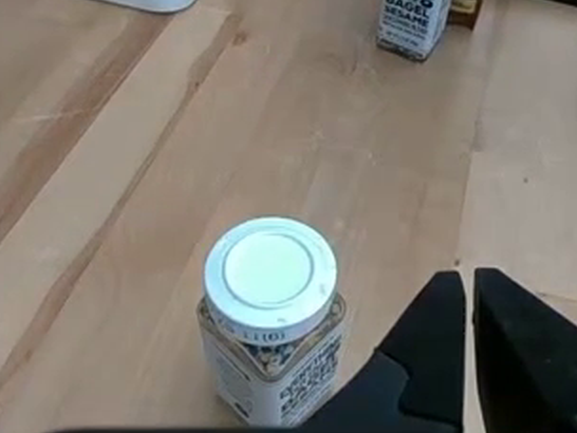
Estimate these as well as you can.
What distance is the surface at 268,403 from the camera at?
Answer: 243 mm or so.
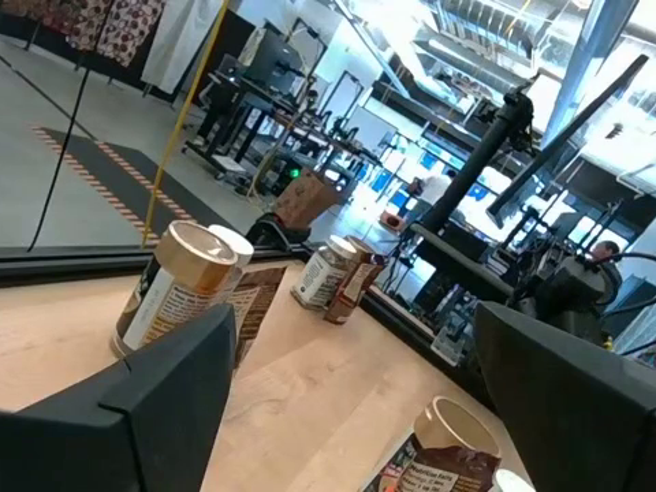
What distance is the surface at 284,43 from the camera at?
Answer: 4330 mm or so.
